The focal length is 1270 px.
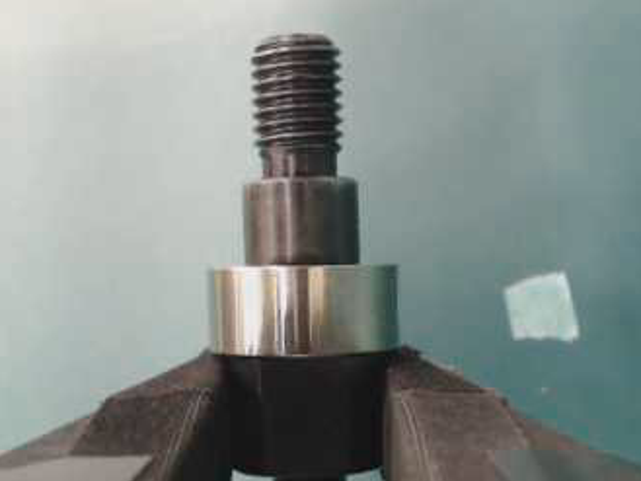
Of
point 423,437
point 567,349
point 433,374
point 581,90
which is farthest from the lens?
point 581,90

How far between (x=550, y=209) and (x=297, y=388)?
0.115 m

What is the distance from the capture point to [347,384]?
0.138 meters

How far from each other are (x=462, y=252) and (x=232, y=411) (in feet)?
0.347

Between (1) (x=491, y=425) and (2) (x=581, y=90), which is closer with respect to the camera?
(1) (x=491, y=425)

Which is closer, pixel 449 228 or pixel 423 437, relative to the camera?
pixel 423 437

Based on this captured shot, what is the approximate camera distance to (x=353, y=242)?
0.149 meters

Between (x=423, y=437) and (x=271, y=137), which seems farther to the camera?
(x=271, y=137)

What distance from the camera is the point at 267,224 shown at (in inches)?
5.78

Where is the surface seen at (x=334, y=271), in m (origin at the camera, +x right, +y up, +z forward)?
(0.001, -0.003, 0.138)

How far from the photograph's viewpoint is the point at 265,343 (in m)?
0.137

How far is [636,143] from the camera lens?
24.3 cm

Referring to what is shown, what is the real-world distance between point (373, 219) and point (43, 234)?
6.7 centimetres

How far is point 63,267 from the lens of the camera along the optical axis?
0.252 meters

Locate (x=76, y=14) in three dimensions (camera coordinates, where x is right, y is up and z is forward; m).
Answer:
(-0.053, 0.049, 0.280)

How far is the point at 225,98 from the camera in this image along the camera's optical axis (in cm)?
26.4

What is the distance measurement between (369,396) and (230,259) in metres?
0.111

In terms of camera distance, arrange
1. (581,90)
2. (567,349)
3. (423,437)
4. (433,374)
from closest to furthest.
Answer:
1. (423,437)
2. (433,374)
3. (567,349)
4. (581,90)

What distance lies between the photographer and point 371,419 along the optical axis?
0.458 ft

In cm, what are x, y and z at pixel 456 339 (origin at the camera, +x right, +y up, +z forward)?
(2.5, -1.8, 23.1)

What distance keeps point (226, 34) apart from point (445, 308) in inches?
3.12

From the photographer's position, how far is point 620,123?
0.806 feet

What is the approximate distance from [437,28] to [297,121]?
0.396 ft
